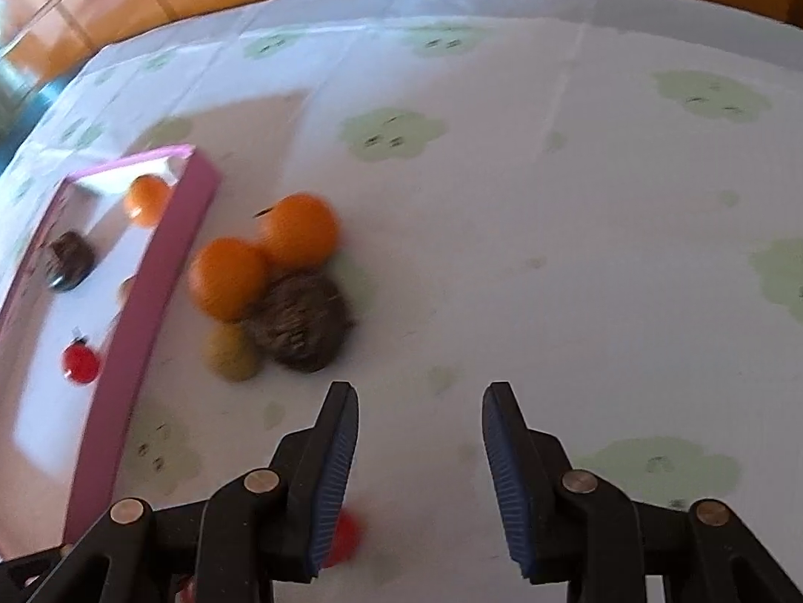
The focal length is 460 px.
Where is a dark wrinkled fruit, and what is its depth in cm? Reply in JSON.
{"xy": [299, 323], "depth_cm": 18.4}
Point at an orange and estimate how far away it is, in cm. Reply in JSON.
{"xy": [229, 272], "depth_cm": 19.4}
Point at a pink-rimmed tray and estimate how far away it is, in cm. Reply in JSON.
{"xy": [44, 440], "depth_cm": 21.4}
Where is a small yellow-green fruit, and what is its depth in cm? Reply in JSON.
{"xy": [229, 352], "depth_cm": 19.0}
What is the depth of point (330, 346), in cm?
18.4
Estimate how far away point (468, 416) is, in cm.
16.8
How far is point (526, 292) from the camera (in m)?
0.186
